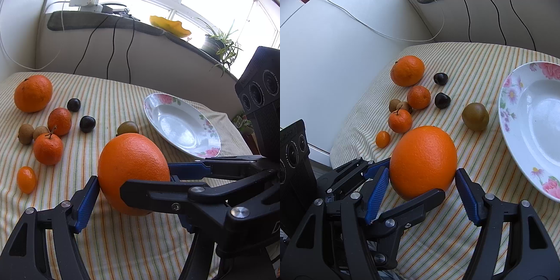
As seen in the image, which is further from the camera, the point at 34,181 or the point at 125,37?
the point at 125,37

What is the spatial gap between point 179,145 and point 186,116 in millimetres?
102

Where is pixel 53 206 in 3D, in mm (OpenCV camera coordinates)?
(-85, 65, 97)

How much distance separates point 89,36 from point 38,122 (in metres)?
0.355

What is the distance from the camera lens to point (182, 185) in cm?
6.2

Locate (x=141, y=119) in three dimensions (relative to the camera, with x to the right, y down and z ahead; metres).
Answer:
(0.003, -0.038, 0.246)

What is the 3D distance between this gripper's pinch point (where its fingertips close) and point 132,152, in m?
0.043

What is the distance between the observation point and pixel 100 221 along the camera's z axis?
0.108 m

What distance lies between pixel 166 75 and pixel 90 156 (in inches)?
18.67

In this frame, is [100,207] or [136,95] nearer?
[100,207]

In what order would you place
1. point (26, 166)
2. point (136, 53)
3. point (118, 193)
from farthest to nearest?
point (136, 53), point (26, 166), point (118, 193)

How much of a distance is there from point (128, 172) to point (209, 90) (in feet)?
2.175

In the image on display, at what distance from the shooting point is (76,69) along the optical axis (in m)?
0.390

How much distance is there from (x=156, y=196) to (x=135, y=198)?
0.018 m

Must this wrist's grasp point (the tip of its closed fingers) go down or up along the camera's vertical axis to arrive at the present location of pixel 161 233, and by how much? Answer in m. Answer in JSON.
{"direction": "down", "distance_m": 0.066}

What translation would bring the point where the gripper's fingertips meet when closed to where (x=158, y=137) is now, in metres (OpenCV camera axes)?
(0.037, -0.042, 0.098)

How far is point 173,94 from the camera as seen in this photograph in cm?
57.2

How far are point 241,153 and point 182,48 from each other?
1.414 feet

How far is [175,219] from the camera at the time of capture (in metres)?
0.134

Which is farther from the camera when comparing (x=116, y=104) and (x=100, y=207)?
(x=116, y=104)

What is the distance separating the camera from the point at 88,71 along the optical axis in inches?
16.05

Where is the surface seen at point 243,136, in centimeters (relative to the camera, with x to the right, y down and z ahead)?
(72.0, -3.1, 71.3)

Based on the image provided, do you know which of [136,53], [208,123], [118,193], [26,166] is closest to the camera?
[118,193]

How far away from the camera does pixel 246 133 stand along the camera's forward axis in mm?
703

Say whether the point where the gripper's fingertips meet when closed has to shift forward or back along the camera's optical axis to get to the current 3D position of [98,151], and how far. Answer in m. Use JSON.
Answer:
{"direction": "forward", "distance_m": 0.036}

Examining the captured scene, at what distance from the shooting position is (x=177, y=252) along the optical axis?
4.13 inches

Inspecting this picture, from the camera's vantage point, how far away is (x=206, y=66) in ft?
1.552
